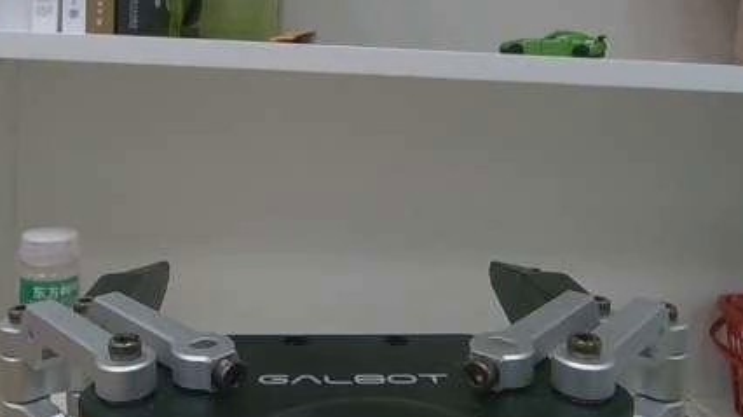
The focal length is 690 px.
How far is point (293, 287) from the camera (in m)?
0.71
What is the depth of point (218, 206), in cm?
69.7
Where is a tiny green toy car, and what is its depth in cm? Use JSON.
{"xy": [562, 42], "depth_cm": 53.3}
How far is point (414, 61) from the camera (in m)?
0.41
